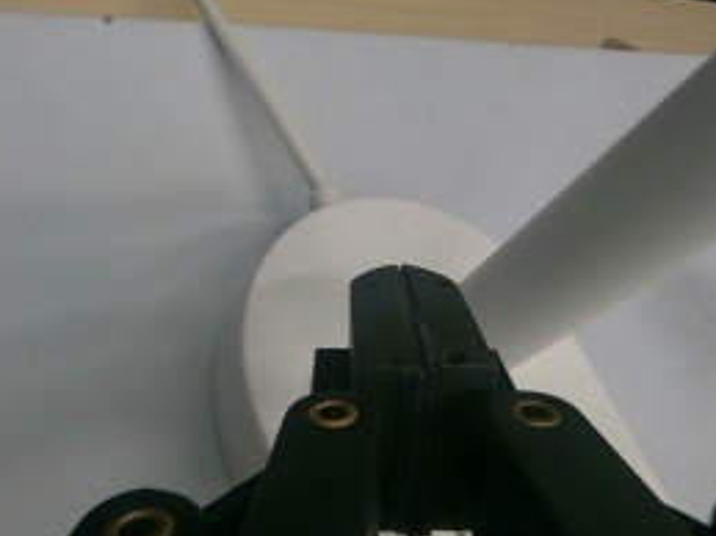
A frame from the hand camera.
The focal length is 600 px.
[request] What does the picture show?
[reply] A dark gripper is held over a white rounded base with a cable and a thick slanted white post, on a pale surface.
[request] the depth at the spot at pixel 84,435?
[reply] Somewhere near 14 cm.
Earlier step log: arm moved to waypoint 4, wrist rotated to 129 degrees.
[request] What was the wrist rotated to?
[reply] The wrist was rotated to 129 degrees.
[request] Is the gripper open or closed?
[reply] The gripper is closed.
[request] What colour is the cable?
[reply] White or off-white.
[request] Which one is closer up, the spot at pixel 211,305 or the spot at pixel 145,421?
[reply] The spot at pixel 145,421 is closer to the camera.
[request] How far back from the lens is the bar at 695,142?
[reply] Depth: 8 cm.
